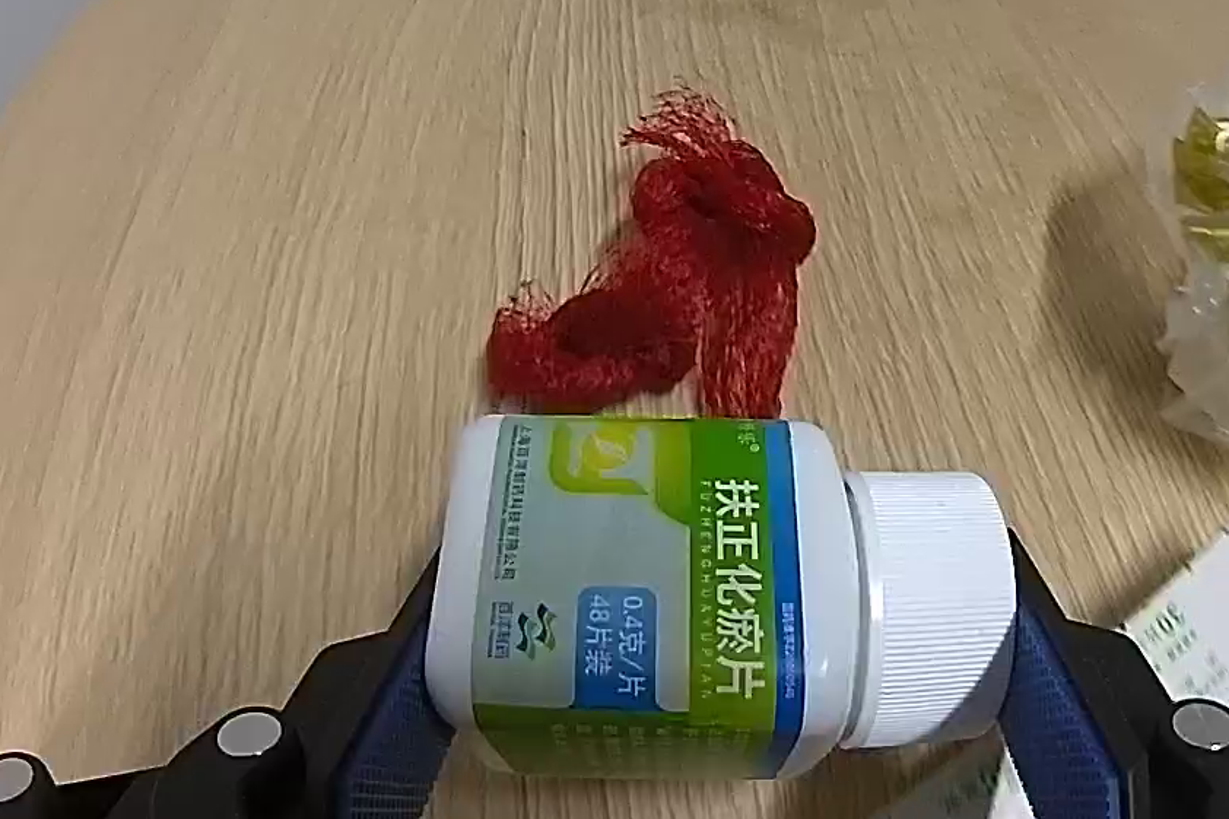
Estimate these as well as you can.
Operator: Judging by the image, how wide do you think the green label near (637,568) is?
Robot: About 3.3 cm.
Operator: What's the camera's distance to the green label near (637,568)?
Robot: About 9.0 cm.
